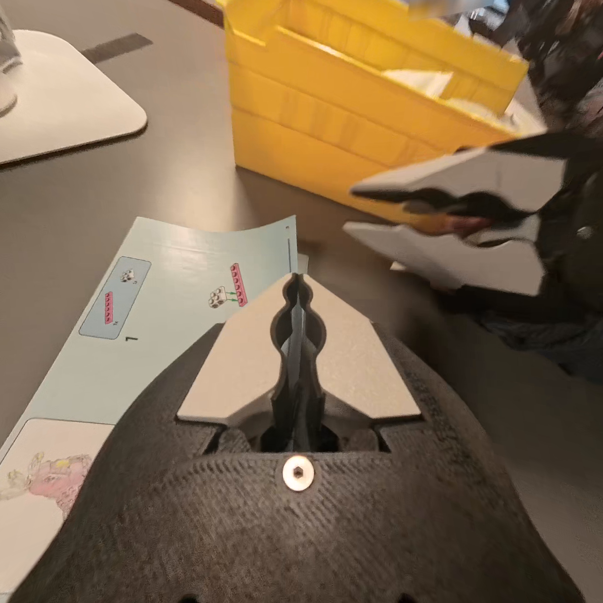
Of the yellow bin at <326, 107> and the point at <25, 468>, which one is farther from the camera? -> yellow bin at <326, 107>
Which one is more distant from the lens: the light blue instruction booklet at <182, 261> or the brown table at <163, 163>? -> brown table
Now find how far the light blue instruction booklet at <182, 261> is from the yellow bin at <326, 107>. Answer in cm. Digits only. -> 14.5
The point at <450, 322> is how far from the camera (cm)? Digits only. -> 21.2
